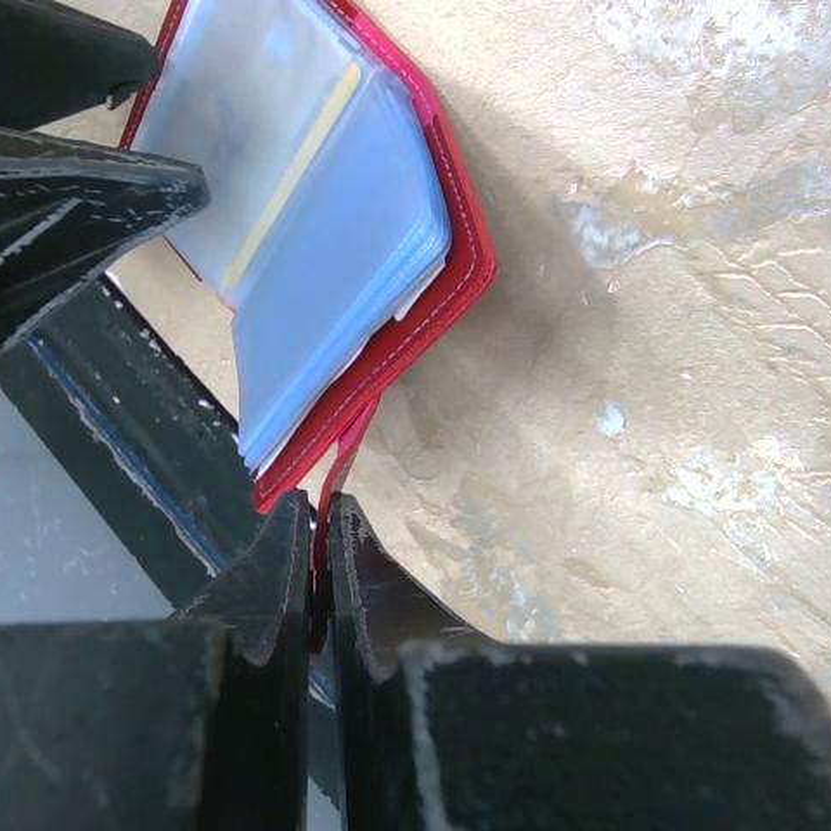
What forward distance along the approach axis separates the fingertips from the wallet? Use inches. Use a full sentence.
The wallet lies ahead of the gripper tips, along the gripper axis, by 3.8 inches.
